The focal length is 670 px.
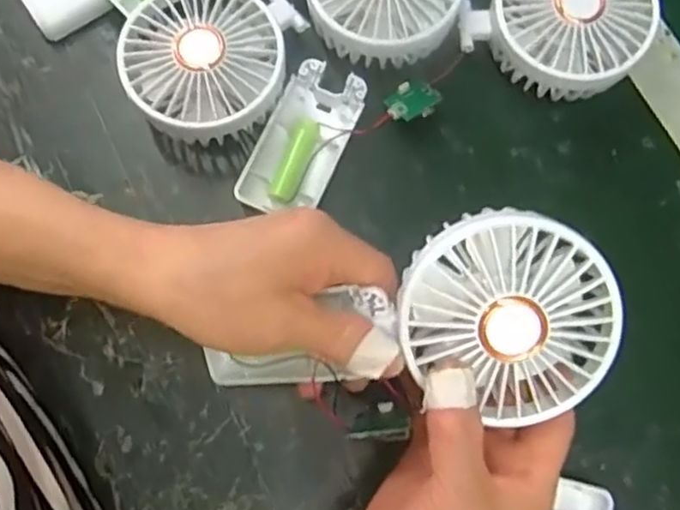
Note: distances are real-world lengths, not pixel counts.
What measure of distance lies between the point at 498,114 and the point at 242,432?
229mm

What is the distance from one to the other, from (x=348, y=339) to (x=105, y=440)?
0.527 feet

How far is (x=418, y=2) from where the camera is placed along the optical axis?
0.360 m

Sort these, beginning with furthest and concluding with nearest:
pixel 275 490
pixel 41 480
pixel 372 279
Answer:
pixel 275 490, pixel 372 279, pixel 41 480

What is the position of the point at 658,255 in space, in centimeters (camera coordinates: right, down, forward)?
(17.8, 0.0, 37.5)

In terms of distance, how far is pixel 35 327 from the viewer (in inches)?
14.09

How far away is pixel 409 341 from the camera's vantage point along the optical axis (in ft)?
0.880

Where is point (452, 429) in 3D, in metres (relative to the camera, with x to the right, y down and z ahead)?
(0.042, 0.066, 0.255)

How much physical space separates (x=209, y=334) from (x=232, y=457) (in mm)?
111

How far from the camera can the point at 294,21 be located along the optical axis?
0.370 metres

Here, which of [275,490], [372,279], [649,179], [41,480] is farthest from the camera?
[649,179]

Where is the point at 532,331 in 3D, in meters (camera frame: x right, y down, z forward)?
(0.075, 0.030, 0.263)

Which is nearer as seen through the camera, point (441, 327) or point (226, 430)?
point (441, 327)

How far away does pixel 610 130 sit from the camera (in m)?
0.385

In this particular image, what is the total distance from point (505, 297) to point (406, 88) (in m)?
0.160

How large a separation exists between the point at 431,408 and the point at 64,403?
0.203m

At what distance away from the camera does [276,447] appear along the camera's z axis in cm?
34.6

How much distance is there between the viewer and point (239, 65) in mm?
348

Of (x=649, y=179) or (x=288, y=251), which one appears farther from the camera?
(x=649, y=179)

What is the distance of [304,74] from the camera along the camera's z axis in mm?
378

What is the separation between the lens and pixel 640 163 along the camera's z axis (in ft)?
1.259

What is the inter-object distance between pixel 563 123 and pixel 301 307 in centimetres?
21.5
